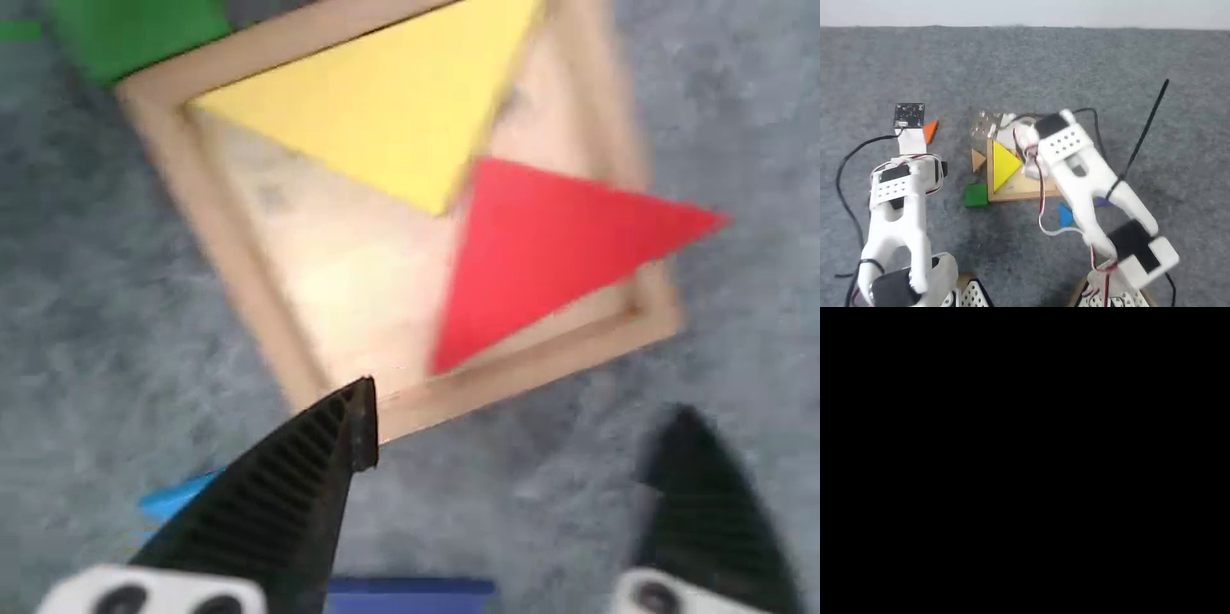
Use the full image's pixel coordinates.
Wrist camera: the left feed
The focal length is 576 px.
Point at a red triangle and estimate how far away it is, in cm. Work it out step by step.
Location: (551, 250)
Opposite edges: (508, 163), (579, 297)
Size in the image = sqrt((579 - 508)^2 + (297 - 163)^2) = 152 px
Physical size: about 4.7 cm
Depth = focal length * physical size / size in the image = 576 * 4.7 / 152 = 17.8 cm
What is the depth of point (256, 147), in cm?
15.7
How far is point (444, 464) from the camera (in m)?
0.199
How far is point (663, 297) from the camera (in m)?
0.180
